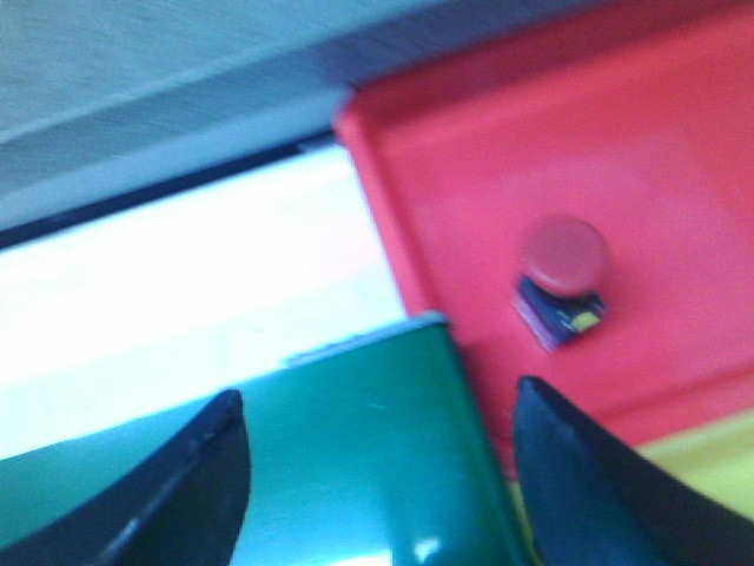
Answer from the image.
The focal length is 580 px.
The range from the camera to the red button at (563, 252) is 26.6 cm.
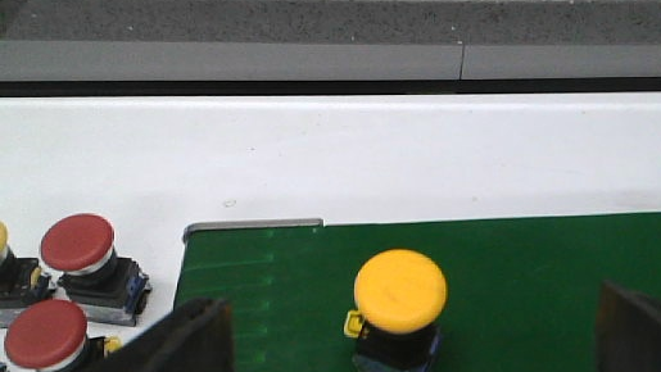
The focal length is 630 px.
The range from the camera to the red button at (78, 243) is 34.4 cm.
